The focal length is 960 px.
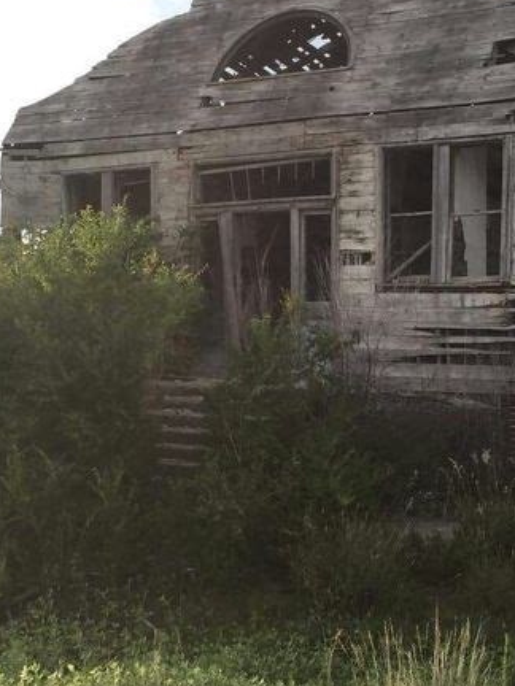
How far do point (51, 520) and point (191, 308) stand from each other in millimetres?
2903

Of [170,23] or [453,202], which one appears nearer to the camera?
[453,202]

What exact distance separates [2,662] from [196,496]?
275 centimetres

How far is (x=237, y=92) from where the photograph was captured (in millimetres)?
16193

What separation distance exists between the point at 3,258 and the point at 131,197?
19.2ft

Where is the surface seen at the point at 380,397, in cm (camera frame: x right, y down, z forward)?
(160, 71, 1246)

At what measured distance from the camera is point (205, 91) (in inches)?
648

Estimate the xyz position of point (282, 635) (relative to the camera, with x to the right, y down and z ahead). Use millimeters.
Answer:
(219, 2614, 8498)

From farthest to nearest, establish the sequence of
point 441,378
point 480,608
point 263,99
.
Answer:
point 263,99, point 441,378, point 480,608

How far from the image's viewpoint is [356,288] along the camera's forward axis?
14.8 m

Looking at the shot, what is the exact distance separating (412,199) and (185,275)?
661 centimetres

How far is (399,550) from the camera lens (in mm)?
9373

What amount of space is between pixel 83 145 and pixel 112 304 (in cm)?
777

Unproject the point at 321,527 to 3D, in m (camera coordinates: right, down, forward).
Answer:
(0.64, 1.85, 9.53)

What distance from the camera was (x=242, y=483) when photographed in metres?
9.59

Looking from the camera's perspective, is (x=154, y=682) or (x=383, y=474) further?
(x=383, y=474)

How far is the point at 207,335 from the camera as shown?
1672 centimetres

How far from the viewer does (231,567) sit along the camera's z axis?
9.54 meters

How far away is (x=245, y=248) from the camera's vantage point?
16829 millimetres

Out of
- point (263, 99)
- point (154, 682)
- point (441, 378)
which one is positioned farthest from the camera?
point (263, 99)

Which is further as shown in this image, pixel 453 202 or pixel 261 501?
pixel 453 202

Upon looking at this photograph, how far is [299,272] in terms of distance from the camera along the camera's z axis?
15.4 m

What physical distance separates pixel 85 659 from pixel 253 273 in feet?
32.4
